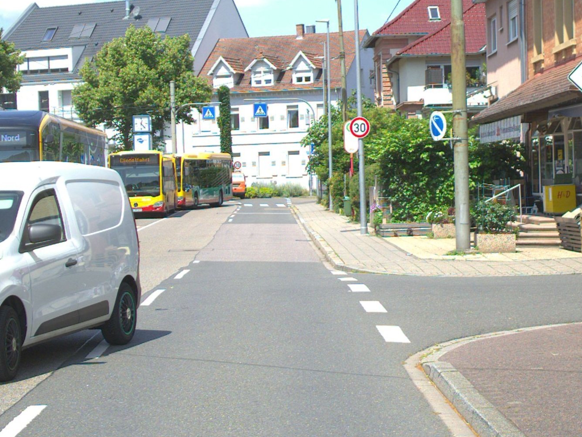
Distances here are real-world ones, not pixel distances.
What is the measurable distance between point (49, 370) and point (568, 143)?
85.5 feet

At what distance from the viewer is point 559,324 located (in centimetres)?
1734

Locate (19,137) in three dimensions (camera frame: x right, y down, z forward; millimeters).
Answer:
(-5628, -1671, 31144)

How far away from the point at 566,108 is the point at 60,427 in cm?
2755

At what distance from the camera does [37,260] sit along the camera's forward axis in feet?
41.1

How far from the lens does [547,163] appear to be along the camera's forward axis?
40.1 metres

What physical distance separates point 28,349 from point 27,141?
63.2 ft

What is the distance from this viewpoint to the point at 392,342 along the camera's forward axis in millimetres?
15222

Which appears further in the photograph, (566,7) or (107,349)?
(566,7)

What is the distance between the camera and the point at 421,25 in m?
77.8

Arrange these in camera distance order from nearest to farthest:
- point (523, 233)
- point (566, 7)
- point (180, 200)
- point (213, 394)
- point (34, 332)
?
point (213, 394)
point (34, 332)
point (523, 233)
point (566, 7)
point (180, 200)

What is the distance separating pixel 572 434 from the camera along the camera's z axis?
28.9 feet

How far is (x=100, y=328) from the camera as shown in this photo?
14.1 m

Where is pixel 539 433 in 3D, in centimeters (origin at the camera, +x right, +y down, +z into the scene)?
(146, 125, 881)

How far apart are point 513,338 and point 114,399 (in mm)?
5951

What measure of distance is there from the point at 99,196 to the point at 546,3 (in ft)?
92.9

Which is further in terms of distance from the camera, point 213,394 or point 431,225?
point 431,225

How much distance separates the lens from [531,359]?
41.8ft

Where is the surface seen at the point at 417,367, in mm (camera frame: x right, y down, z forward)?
(1123, 1306, 13282)

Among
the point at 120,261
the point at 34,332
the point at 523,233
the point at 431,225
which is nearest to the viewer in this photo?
the point at 34,332

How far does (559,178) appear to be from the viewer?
40.7 metres

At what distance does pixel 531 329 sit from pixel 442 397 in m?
5.78

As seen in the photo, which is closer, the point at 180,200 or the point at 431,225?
the point at 431,225
